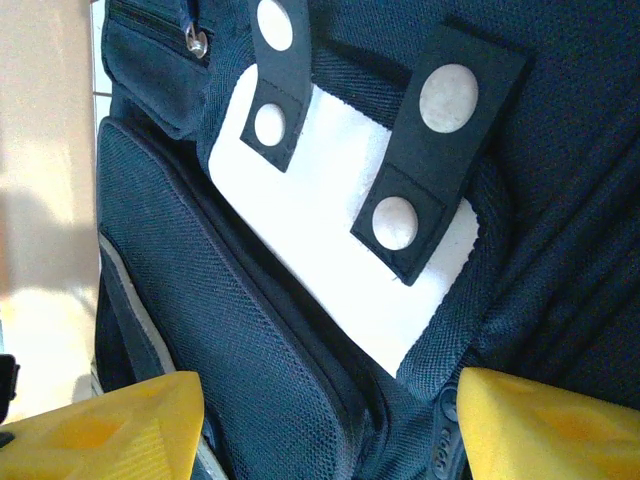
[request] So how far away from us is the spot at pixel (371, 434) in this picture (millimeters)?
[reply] Roughly 128 millimeters.
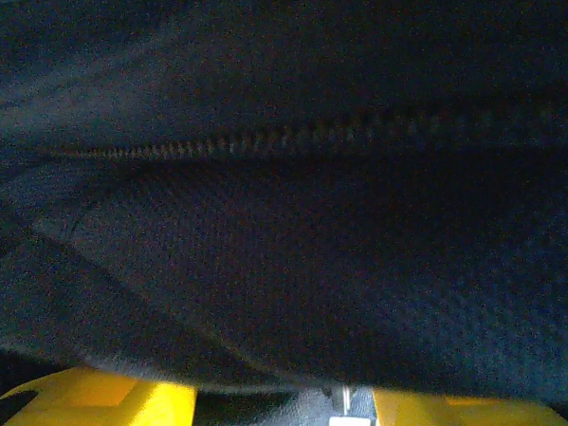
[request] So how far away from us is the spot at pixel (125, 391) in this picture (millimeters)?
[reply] Roughly 69 millimeters.
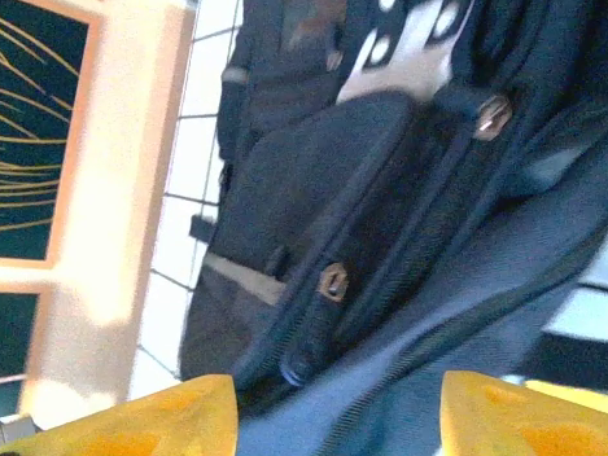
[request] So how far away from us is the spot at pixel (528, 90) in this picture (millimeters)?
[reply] Roughly 183 millimeters.
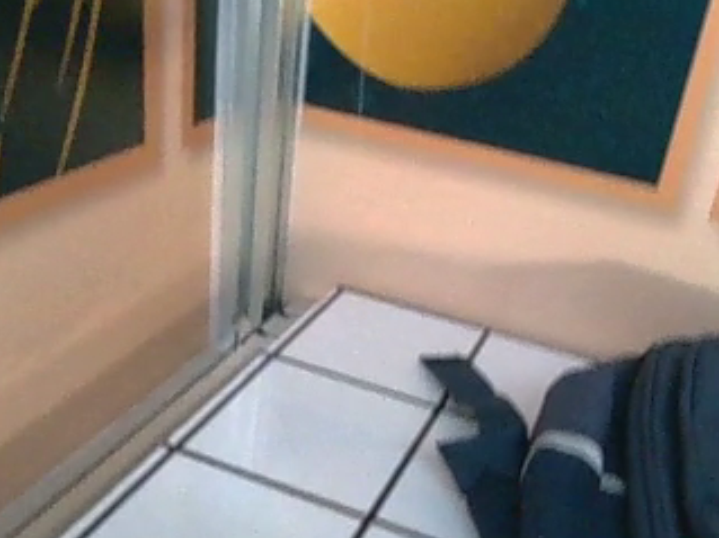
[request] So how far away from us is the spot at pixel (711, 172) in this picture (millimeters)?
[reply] Roughly 477 millimeters.
